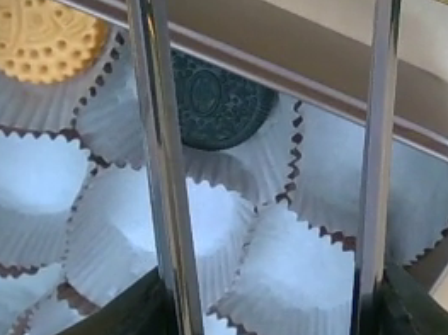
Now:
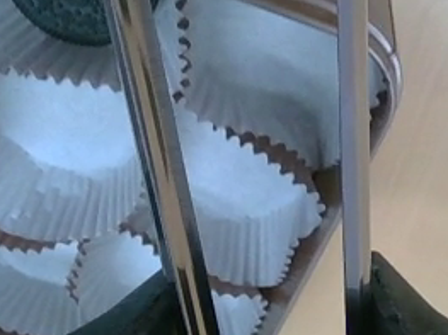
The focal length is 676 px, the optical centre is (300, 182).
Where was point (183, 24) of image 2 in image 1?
[296, 138]
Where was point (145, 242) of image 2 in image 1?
[229, 325]
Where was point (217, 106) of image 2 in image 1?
[312, 207]
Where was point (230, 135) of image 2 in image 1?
[323, 233]
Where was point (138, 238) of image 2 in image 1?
[224, 321]
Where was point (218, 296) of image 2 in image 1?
out of view
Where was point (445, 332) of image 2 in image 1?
on the gripper
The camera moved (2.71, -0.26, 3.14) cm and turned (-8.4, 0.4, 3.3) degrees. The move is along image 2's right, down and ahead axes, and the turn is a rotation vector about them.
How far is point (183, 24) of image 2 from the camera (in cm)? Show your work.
Match in image 1: (296, 138)
Lens distortion: small
With the camera's turn undone = (296, 138) rotated by (8.4, -0.4, -3.3) degrees = (286, 37)
Parallax in x = 286 - 183 = 103 px
Pixels from centre = 286 - 300 = -14 px
Depth = (focal length * move right - pixels from centre * move ahead) / parallax = (676 * 2.71 - (-14) * 3.14) / 103 = (1831.96 - (-43.96)) / 103 = 1875.92 / 103 = 18.2 cm
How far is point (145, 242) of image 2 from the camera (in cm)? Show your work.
Match in image 1: (229, 325)
Lens distortion: small
With the camera's turn undone = (229, 325) rotated by (8.4, -0.4, -3.3) degrees = (231, 228)
Parallax in x = 231 - 145 = 86 px
Pixels from centre = 231 - 300 = -69 px
Depth = (focal length * move right - pixels from centre * move ahead) / parallax = (676 * 2.71 - (-69) * 3.14) / 86 = (1831.96 - (-216.66)) / 86 = 2048.62 / 86 = 23.8 cm
